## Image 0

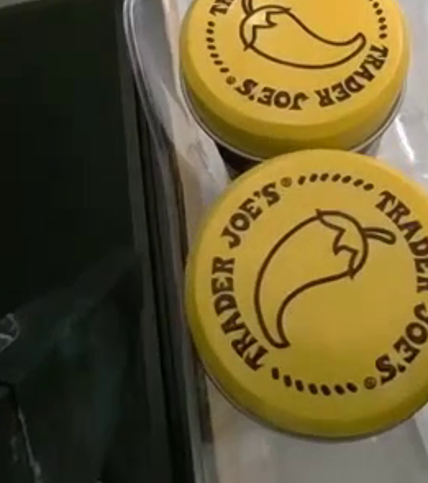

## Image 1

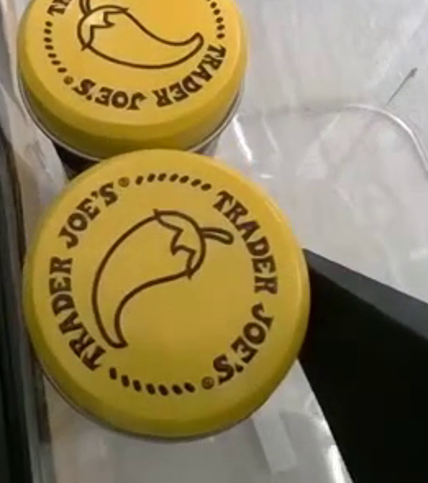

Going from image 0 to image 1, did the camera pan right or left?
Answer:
Right.
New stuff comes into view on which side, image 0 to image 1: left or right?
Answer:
Right.
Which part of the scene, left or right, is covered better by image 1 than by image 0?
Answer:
Right.
